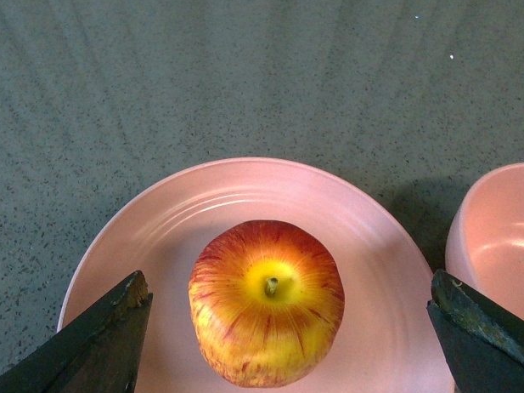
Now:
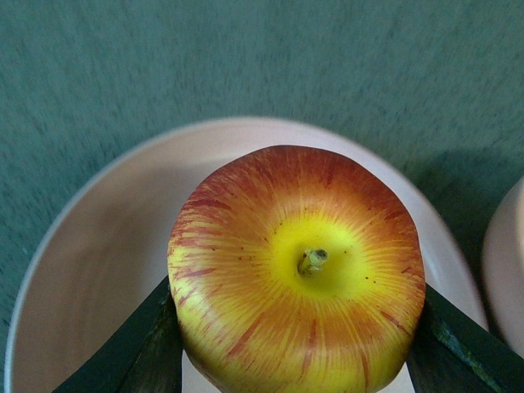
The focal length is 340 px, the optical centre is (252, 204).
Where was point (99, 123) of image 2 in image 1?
[125, 166]
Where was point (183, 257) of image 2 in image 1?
moved
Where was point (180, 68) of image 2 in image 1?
[190, 120]
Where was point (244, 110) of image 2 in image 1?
[244, 152]
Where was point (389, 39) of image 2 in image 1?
[364, 92]
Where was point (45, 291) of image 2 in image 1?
[86, 295]
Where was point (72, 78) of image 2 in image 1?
[102, 131]
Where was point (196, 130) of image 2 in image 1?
[206, 167]
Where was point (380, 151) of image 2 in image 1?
[359, 182]
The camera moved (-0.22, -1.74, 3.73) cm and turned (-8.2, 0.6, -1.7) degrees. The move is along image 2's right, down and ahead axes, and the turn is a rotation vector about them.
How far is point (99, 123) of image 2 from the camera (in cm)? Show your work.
Same point in image 1: (125, 166)
Lens distortion: small
With the camera's turn undone = (125, 166) rotated by (8.2, -0.6, 1.7) degrees = (119, 111)
Disparity in x = 119 - 99 = 20 px
Pixels from centre = 119 - 252 = -133 px
Depth = (focal length * move right - pixels from centre * move ahead) / disparity = (340 * (-0.22) - (-133) * 3.73) / 20 = (-74.8 - (-496.09)) / 20 = 421.29 / 20 = 21.1 cm
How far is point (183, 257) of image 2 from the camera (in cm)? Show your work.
Same point in image 1: it moved, so can't triangulate
Depth: about 7.9 cm
